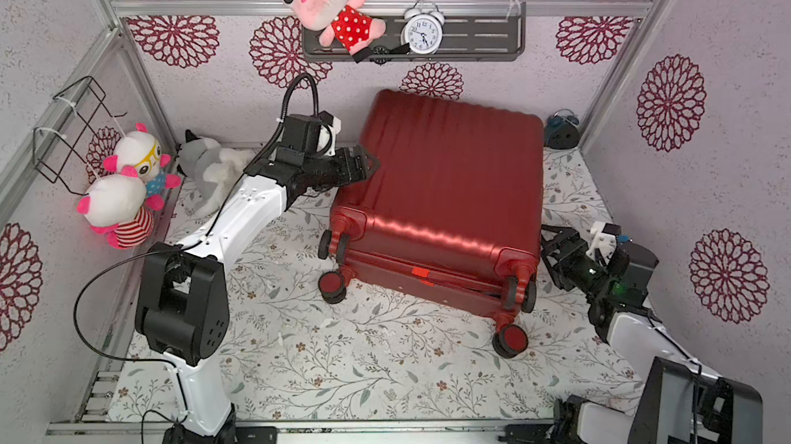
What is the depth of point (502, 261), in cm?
76.1
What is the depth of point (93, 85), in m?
0.85
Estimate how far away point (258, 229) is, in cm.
59.4
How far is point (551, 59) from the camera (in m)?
1.08
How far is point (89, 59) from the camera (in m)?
0.88
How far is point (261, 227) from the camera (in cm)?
59.7
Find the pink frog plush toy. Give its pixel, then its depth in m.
(328, 7), 0.849 m
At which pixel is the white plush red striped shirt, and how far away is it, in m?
(112, 204), 0.867 m
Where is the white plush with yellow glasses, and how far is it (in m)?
(137, 154), 0.952 m
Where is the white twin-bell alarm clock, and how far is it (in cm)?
(424, 24), 92.1 cm
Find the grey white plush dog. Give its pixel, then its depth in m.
(202, 160), 1.076 m
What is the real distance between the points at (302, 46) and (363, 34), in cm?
13.3
